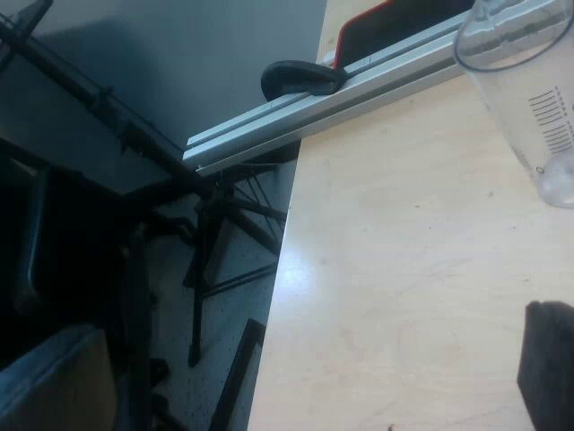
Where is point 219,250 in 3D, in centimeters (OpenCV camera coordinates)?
(-24.5, 7.1, 177.5)

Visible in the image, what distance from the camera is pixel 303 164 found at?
0.455 m

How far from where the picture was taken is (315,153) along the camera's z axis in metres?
0.453

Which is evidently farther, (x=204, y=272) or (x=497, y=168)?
(x=204, y=272)

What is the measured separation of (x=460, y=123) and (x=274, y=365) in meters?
0.207

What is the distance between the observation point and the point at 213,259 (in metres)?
1.768

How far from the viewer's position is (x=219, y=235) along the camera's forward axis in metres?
1.818

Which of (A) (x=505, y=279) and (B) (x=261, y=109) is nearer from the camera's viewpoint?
(A) (x=505, y=279)

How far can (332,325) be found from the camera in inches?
13.74

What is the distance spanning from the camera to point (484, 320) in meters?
0.292

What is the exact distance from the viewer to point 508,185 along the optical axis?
32.7 cm

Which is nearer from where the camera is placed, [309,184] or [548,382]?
[548,382]

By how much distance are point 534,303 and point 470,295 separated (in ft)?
0.112

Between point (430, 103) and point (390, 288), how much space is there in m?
0.152

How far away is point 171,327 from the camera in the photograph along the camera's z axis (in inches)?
66.93

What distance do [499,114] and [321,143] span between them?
218 millimetres

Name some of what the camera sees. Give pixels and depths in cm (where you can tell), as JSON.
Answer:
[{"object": "aluminium rail", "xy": [359, 89], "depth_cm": 43.0}, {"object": "pale wooden bench", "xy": [404, 297], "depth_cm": 32.8}, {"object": "red-edged dark panel", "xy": [395, 22], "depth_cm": 46.1}, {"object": "clear measuring glass", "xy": [529, 99]}, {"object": "speckled floor", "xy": [229, 310], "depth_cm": 158.6}, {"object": "black clamp", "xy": [297, 79], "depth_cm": 45.3}]

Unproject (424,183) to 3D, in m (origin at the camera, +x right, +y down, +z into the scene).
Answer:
(0.088, -0.031, 0.366)
